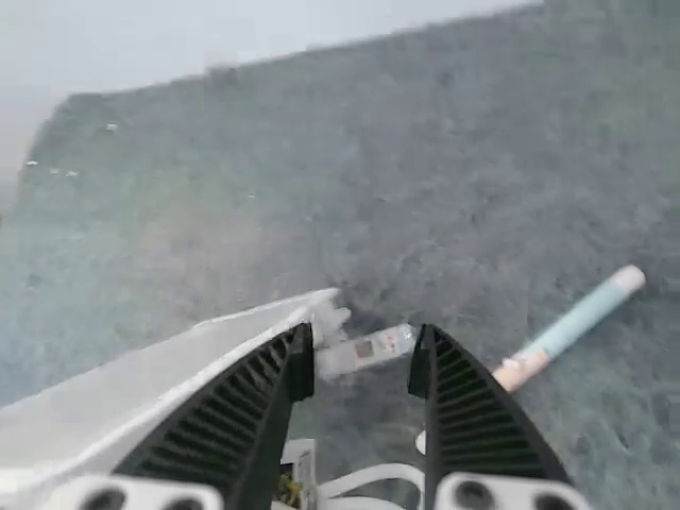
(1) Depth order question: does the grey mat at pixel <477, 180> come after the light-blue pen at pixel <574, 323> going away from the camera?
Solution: yes
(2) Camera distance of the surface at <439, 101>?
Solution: approx. 361 mm
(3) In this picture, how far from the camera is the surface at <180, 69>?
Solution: approx. 506 mm
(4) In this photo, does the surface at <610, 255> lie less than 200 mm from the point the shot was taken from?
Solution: no
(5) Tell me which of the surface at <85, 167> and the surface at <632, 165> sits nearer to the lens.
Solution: the surface at <632, 165>
